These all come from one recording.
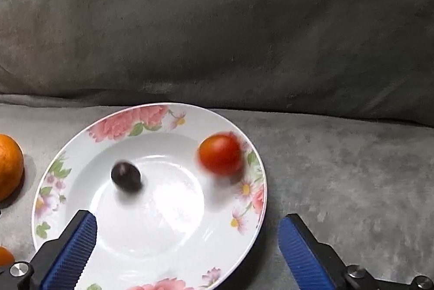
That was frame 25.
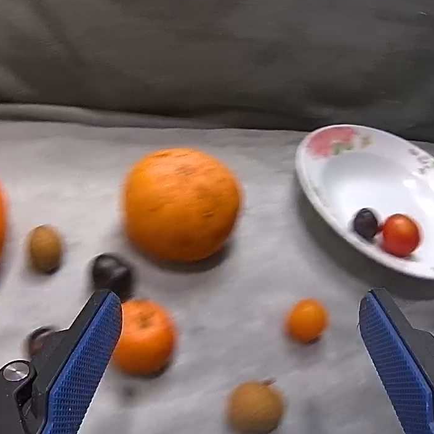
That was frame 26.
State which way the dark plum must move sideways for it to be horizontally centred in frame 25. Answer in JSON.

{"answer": "right"}

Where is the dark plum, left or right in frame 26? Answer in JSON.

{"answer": "right"}

